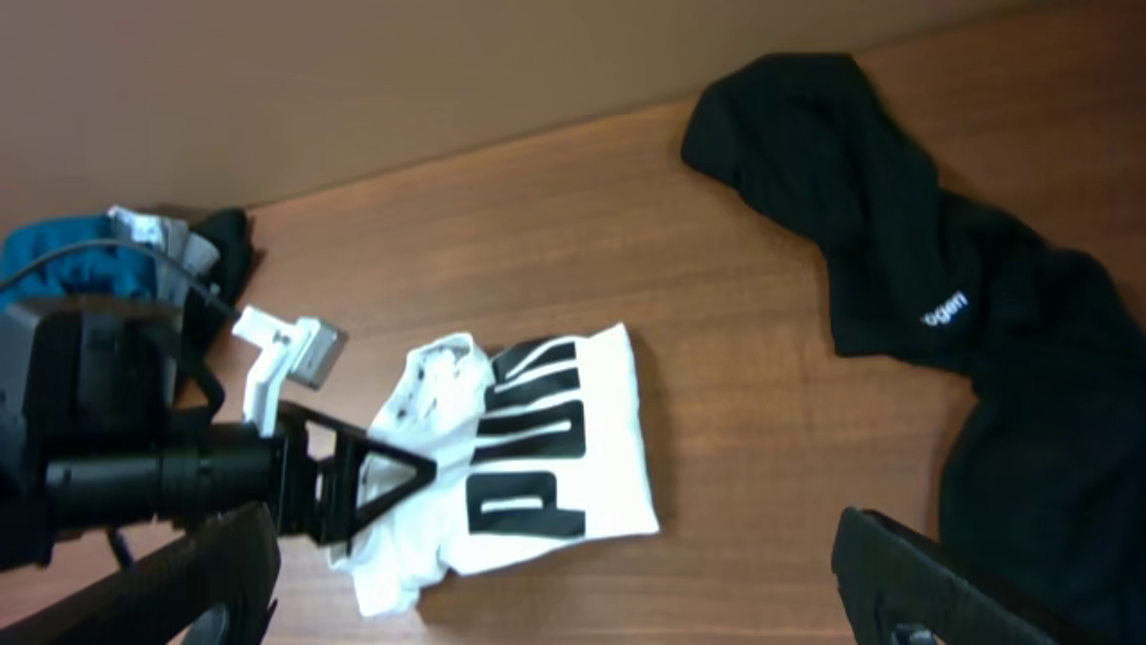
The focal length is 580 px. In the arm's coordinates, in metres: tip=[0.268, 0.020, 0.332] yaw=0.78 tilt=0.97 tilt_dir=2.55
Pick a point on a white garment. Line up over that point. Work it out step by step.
White garment: pixel (539, 490)
Going straight down, the gripper lands at: (714, 621)
Gap right in the picture ≈ -0.108 m
Gap up in the picture ≈ 0.081 m
Picture right, in the arm's axes = (cos(yaw), sin(yaw)) = (cos(0.78), sin(0.78)) = (0.711, 0.703)
Picture up, in the arm's axes = (-sin(yaw), cos(yaw)) = (-0.703, 0.711)
Move = gap right × picture right + gap up × picture up = -0.108 × (0.711, 0.703) + 0.081 × (-0.703, 0.711) = (-0.134, -0.018) m
Target = tip + move = (0.268, 0.020) + (-0.134, -0.018) = (0.134, 0.002) m
Distance to move = √((-0.134)² + (-0.018)²) = 0.135 m
Already lined up (within 0.02 m)? 0.135 ≥ 0.02, so no
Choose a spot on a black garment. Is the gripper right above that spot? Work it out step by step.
Black garment: pixel (989, 305)
Going straight down, the gripper lands at: (714, 621)
Gap right in the picture ≈ 0.200 m
Gap up in the picture ≈ 0.179 m
Picture right, in the arm's axes = (cos(yaw), sin(yaw)) = (cos(0.78), sin(0.78)) = (0.711, 0.703)
Picture up, in the arm's axes = (-sin(yaw), cos(yaw)) = (-0.703, 0.711)
Move = gap right × picture right + gap up × picture up = 0.200 × (0.711, 0.703) + 0.179 × (-0.703, 0.711) = (0.016, 0.268) m
Target = tip + move = (0.268, 0.020) + (0.016, 0.268) = (0.284, 0.288) m
Distance to move = √(0.016² + 0.268²) = 0.268 m
Lined up (within 0.02 m)? 0.268 ≥ 0.02, so no
